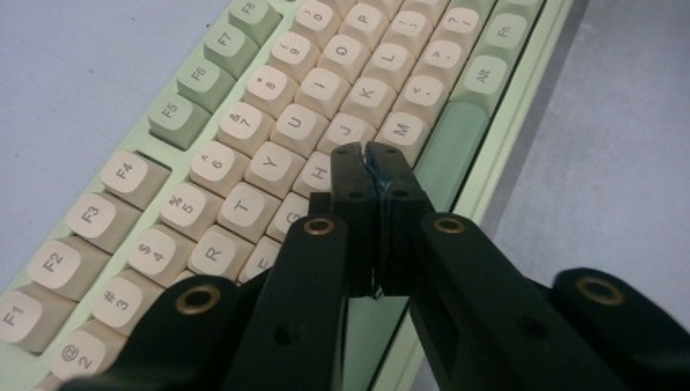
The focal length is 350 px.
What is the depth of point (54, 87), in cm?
20.3
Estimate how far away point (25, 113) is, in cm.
19.8
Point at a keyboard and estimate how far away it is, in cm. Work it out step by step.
Position in the image: (244, 123)
Edge pixels: (54, 231), (560, 29)
Size in pixels = sqrt((560 - 54)^2 + (231 - 29)^2) = 545 px
Real size ≈ 21.7 cm
Distance = focal length * real size / size in pixels = 350 * 21.7 / 545 = 13.9 cm
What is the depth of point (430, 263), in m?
0.07
